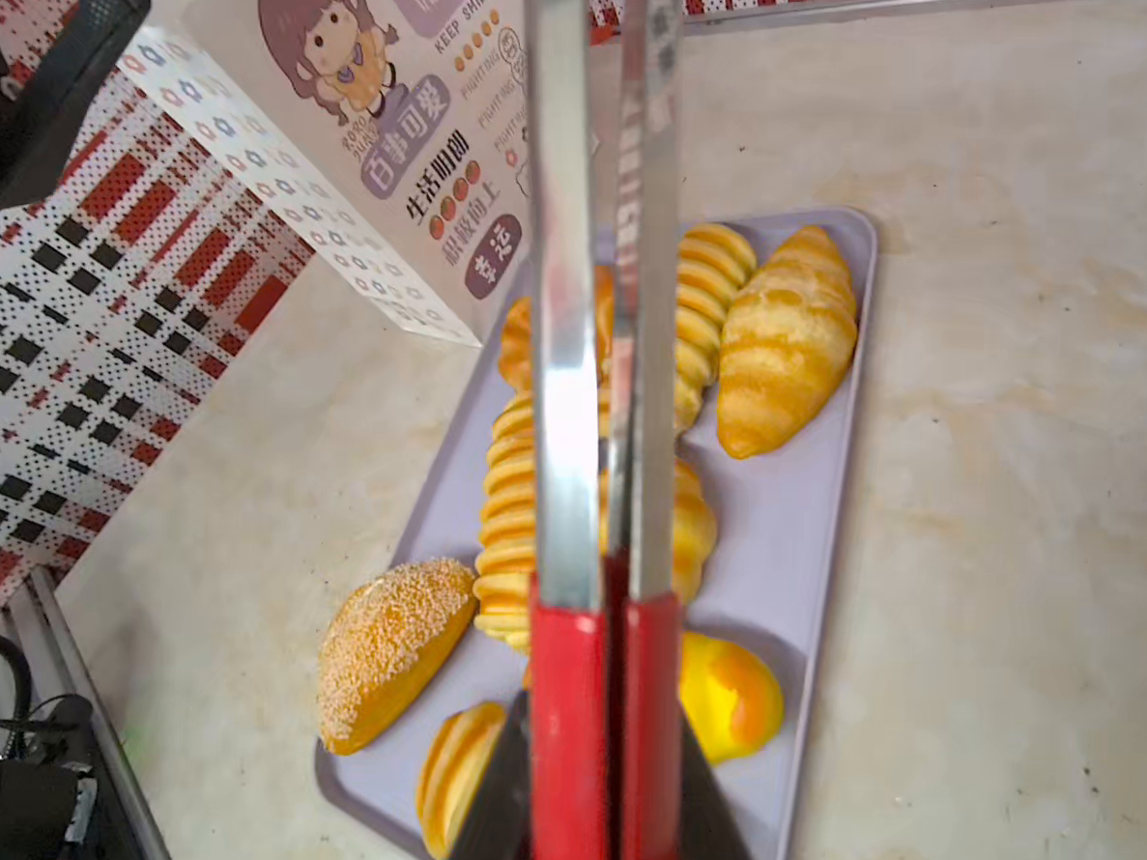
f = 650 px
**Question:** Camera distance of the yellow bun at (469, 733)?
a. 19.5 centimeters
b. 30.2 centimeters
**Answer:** b. 30.2 centimeters

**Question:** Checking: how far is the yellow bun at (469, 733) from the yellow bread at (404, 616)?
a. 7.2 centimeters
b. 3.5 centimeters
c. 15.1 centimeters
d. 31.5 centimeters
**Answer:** a. 7.2 centimeters

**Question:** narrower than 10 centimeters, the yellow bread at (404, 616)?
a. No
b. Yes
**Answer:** b. Yes

